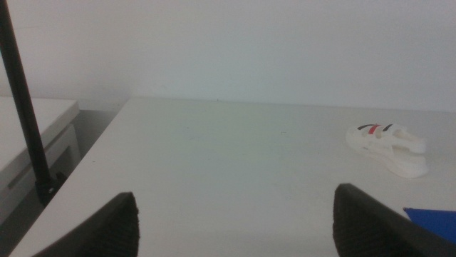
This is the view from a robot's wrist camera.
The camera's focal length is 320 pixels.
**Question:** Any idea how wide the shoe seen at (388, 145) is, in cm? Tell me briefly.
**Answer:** 6.0 cm, roughly.

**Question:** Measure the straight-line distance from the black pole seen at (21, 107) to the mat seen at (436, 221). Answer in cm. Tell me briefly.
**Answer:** Around 53.1 cm, point to point.

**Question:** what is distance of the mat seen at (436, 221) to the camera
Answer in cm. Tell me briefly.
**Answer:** Roughly 37.1 cm.

